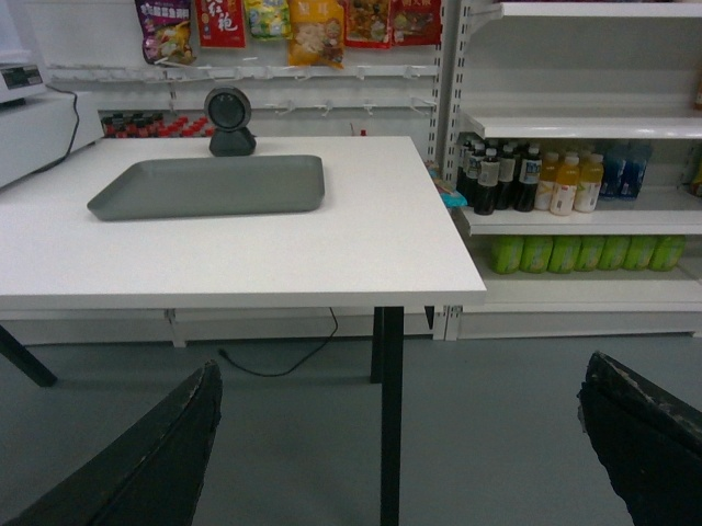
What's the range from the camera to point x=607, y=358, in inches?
3.8 inches
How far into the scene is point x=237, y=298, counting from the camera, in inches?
18.5 inches
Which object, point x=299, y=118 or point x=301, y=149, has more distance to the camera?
point x=299, y=118
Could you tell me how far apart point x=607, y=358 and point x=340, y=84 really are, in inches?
59.8 inches
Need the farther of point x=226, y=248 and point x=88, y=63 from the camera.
point x=88, y=63
